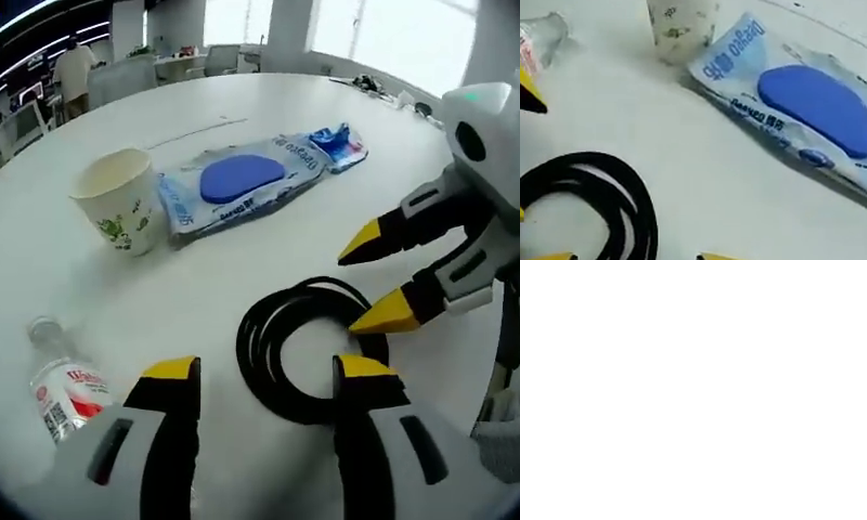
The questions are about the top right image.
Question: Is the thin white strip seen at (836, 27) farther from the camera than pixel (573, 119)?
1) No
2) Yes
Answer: 2

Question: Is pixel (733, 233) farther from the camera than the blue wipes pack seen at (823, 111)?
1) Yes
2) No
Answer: 2

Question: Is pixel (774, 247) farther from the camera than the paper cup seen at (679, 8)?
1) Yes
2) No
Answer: 2

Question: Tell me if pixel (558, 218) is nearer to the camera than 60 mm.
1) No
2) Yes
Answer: 1

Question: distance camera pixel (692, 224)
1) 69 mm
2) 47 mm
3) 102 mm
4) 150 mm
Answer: 4

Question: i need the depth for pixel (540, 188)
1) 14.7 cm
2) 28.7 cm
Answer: 1

